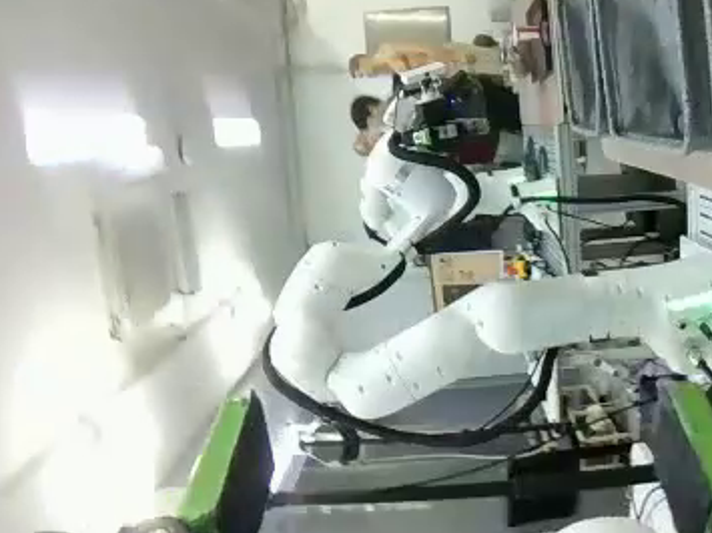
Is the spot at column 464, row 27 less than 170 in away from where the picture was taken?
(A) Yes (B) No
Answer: B
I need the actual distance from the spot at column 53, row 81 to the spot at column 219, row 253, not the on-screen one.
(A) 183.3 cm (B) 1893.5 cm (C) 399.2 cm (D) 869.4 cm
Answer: A
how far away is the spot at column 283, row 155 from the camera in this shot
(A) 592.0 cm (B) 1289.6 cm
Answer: A
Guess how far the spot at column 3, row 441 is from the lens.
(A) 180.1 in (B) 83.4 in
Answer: B
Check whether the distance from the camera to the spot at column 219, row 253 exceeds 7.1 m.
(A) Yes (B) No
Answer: B
